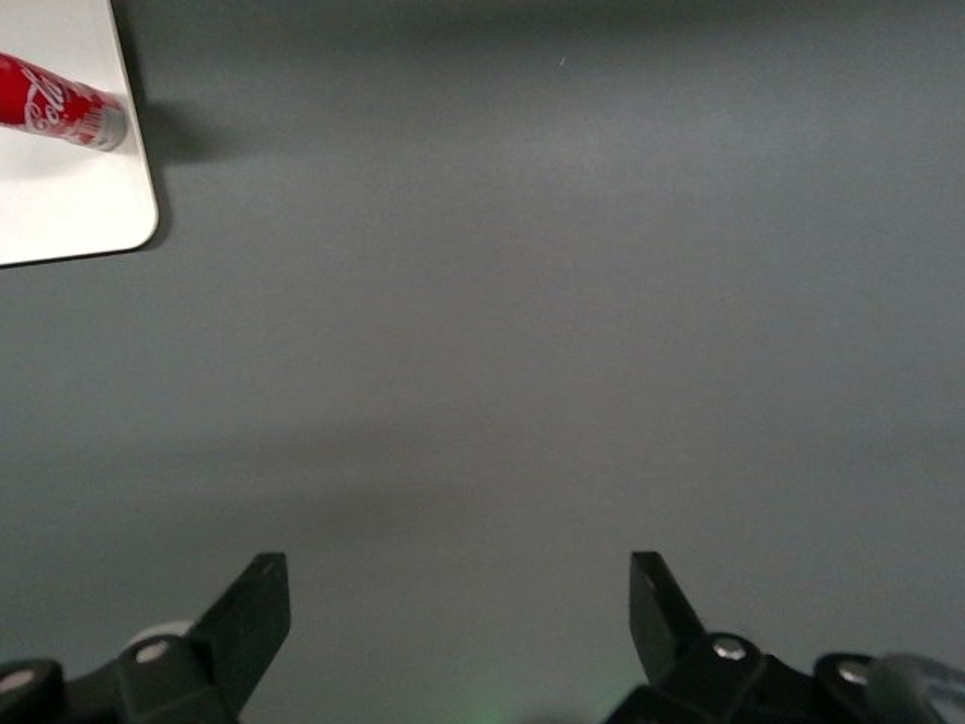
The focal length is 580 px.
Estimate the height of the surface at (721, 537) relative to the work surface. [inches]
0.0
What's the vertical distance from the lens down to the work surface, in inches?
22.4
